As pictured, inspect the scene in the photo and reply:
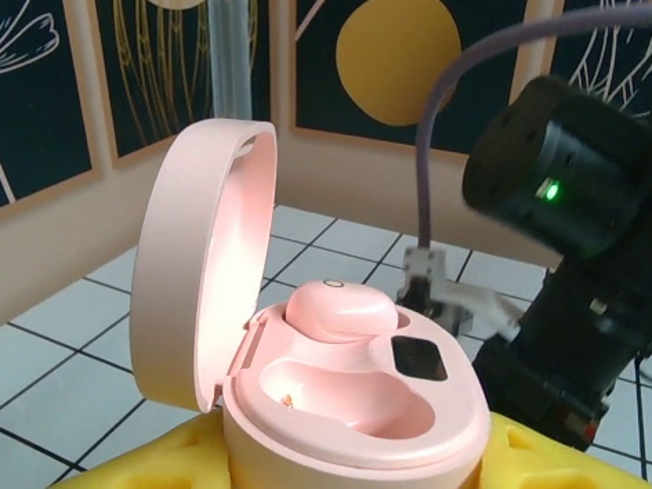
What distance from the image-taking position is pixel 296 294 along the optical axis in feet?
0.333

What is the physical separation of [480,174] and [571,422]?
0.126 metres

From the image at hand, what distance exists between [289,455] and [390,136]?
2.466ft

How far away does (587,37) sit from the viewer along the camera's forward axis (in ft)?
2.097

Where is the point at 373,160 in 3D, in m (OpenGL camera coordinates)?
(0.071, 0.124, -0.815)

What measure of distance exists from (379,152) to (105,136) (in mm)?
372

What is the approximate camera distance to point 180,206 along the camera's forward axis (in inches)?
3.00

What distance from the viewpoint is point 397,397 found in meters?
0.079

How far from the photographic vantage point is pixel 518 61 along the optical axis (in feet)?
2.198

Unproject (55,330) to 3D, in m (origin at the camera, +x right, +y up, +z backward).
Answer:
(-0.273, -0.087, -0.555)

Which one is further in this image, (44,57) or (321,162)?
(321,162)

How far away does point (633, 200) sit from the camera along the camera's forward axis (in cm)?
23.5

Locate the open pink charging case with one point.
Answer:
(355, 426)

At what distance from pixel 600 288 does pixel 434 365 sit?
0.215 m

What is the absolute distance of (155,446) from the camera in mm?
77

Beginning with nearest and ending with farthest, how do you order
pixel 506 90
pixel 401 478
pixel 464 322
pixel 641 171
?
pixel 401 478 → pixel 641 171 → pixel 464 322 → pixel 506 90

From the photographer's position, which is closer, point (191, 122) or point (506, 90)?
point (506, 90)

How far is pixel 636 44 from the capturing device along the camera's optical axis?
0.621 meters
